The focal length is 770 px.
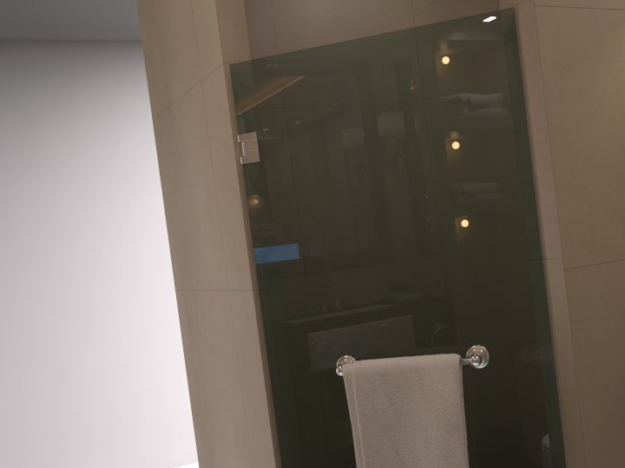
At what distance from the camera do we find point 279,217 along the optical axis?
559cm

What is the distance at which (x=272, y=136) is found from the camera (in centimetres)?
569

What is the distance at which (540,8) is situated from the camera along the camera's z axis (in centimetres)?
185

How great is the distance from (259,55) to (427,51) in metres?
2.85

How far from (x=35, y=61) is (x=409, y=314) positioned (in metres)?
2.80

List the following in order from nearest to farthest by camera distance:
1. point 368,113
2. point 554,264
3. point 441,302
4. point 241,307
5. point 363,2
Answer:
point 554,264 → point 241,307 → point 363,2 → point 441,302 → point 368,113

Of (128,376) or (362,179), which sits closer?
(128,376)

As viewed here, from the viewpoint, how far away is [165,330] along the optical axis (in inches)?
190

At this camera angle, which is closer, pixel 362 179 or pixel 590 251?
pixel 590 251

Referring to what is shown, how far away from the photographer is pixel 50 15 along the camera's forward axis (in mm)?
4223

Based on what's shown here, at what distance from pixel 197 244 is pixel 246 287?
0.44 metres

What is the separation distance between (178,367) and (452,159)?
7.63ft

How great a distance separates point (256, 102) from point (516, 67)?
179 centimetres

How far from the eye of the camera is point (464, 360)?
1.89 metres

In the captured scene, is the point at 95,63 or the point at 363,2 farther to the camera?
the point at 95,63

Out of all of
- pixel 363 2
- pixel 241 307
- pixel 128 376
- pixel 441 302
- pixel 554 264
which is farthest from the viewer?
pixel 441 302

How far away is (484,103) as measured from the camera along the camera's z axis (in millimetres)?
5343

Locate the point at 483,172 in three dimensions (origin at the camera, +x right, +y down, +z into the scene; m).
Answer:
(1.17, -0.42, 5.27)

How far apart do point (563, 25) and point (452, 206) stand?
11.3 feet

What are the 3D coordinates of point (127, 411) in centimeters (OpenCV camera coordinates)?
(-112, 108, 469)

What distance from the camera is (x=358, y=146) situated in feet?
18.2

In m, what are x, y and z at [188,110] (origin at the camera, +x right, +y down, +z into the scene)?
(-0.39, -0.39, 2.49)

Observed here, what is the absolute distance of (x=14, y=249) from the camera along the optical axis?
14.7ft
